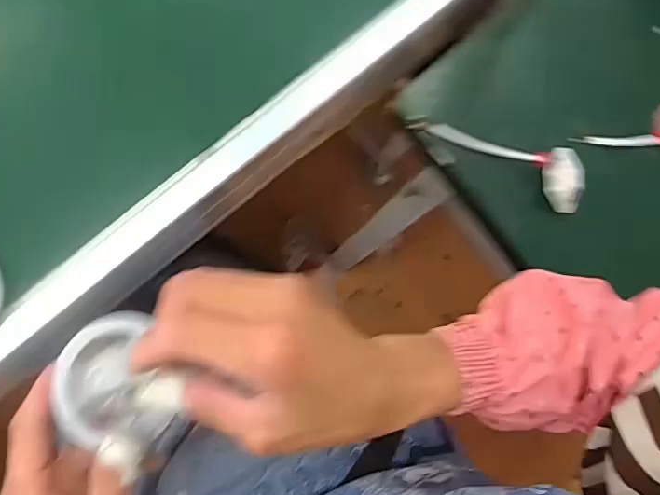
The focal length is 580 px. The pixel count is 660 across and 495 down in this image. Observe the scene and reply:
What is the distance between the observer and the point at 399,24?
447 millimetres

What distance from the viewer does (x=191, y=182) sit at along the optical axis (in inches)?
15.32

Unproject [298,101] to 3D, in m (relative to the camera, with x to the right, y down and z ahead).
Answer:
(-0.021, -0.107, 0.414)

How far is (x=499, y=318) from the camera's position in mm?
327

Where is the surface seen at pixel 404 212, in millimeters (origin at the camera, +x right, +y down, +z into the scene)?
(90, -41, 687)

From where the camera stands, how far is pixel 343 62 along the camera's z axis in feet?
1.40

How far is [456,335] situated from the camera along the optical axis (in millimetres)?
319

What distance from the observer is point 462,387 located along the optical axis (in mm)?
294

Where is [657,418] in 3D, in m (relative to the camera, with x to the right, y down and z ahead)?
(0.191, 0.094, 0.275)

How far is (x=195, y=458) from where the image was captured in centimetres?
46.0

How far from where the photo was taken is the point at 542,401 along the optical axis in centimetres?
30.4

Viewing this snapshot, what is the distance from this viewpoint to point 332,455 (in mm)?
435
